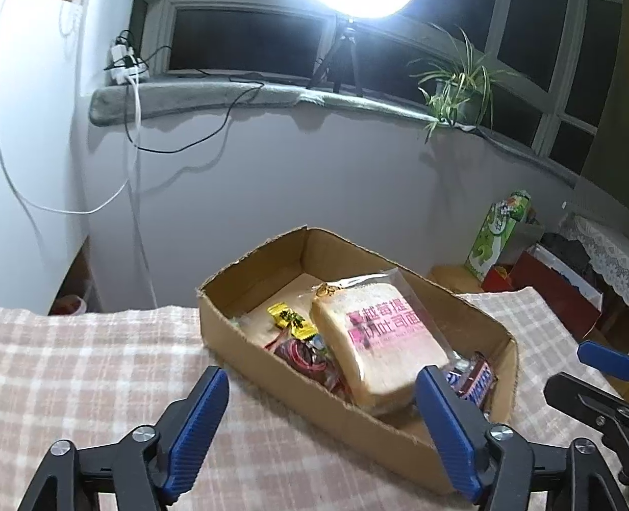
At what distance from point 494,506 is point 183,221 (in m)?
0.715

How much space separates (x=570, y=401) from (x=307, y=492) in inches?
7.03

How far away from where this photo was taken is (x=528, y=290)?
0.447 meters

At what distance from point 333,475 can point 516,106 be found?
7.039ft

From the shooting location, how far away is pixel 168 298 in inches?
29.60

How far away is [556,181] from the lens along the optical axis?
0.890m

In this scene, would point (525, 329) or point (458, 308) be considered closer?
point (458, 308)

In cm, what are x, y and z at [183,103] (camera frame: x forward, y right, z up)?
(52.1, -25.2, 30.0)

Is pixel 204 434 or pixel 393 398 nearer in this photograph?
pixel 204 434

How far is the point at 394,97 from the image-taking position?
1.366 metres

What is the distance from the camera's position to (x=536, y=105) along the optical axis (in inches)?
59.14

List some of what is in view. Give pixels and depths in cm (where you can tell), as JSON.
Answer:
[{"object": "tripod", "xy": [343, 51], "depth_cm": 61.0}, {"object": "checked cloth", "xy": [73, 382], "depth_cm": 19.7}, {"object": "open cardboard box", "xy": [247, 341], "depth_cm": 20.7}, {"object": "yellow candy wrapper", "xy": [290, 323]}, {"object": "red box", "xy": [553, 284], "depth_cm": 68.9}, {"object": "green carton", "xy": [494, 239], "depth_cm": 87.2}]

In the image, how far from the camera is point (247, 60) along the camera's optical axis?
45.47 inches

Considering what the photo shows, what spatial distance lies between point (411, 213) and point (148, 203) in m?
0.655

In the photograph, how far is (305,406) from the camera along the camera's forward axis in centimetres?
20.8

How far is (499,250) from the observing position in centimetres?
85.3

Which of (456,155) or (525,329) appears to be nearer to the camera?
(525,329)

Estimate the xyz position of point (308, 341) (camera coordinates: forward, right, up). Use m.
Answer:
(0.284, -0.006, -0.080)
